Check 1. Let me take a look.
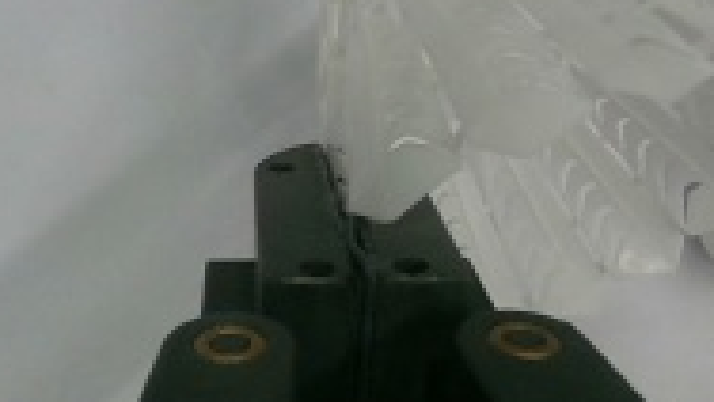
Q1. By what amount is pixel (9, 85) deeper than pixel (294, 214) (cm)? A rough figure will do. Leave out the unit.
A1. 5

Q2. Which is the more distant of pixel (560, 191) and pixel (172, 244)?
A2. pixel (172, 244)

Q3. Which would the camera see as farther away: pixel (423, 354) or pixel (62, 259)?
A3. pixel (62, 259)

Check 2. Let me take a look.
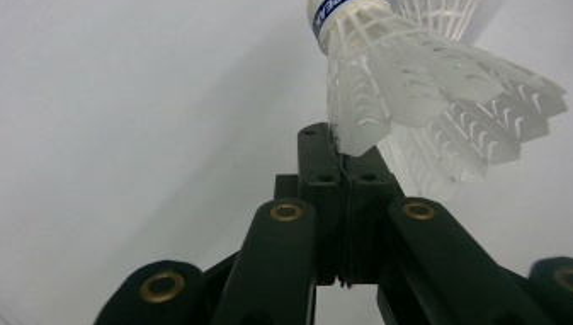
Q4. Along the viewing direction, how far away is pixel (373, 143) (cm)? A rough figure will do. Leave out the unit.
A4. 10

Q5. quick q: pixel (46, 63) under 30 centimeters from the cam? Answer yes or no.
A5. Yes

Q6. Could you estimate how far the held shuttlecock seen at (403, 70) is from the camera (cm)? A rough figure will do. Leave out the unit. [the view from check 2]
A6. 9

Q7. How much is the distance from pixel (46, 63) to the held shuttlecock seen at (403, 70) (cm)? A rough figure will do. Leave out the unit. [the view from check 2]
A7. 18

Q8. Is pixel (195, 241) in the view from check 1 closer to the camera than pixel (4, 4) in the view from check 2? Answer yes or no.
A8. Yes

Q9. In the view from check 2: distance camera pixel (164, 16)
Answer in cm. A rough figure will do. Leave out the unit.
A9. 20

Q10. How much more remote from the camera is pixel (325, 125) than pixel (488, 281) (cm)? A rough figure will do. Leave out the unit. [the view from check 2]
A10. 7

